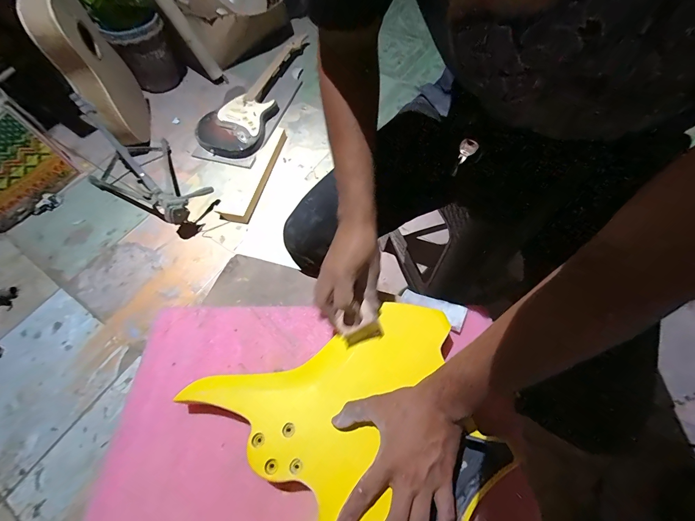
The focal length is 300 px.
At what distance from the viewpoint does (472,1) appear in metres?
0.227

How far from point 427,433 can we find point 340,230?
0.264 metres

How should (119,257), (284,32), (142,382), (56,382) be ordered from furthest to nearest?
(284,32) → (119,257) → (56,382) → (142,382)

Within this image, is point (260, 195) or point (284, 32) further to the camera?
point (284, 32)

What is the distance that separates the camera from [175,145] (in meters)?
1.290

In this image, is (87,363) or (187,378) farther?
(87,363)

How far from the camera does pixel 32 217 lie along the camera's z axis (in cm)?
109.2

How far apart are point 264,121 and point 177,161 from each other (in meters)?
0.397

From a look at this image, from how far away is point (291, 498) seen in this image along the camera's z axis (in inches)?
14.18

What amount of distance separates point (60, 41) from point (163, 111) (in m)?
0.458

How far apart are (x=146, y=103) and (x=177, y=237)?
35.20 inches

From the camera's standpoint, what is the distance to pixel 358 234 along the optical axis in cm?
39.5

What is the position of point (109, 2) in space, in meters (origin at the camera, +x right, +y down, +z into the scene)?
(-0.889, -0.965, 1.114)

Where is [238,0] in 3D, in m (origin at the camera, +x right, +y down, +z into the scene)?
(-0.534, -1.274, 1.462)

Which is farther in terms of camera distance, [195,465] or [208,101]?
[208,101]

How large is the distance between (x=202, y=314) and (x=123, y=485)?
230 millimetres

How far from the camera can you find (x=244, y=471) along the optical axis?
0.377 meters

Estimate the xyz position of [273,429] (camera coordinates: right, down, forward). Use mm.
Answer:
(-90, 208, 365)

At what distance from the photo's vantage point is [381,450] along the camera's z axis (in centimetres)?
32.6

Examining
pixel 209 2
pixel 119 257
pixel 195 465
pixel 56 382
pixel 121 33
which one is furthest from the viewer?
pixel 209 2

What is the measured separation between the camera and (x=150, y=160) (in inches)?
48.37

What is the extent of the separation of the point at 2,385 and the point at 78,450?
308 mm

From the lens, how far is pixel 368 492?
1.028ft
